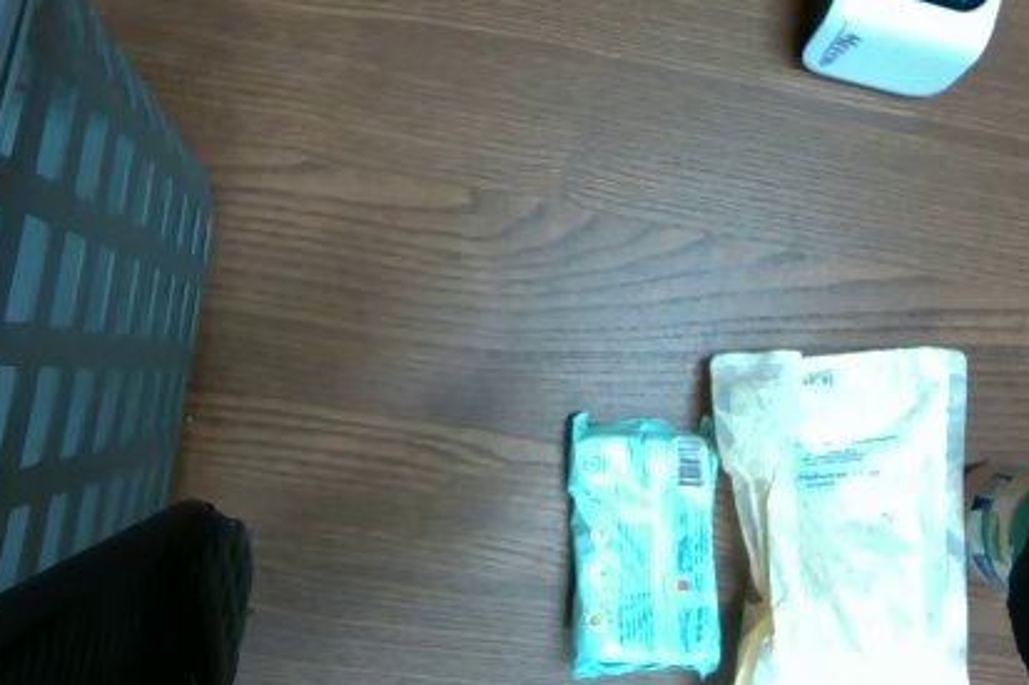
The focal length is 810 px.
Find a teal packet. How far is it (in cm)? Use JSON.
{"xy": [646, 464], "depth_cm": 40.3}
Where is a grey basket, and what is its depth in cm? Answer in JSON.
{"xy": [18, 193], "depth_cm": 18.3}
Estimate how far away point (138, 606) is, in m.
0.079
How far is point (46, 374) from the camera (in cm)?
21.0
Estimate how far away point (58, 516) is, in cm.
23.3
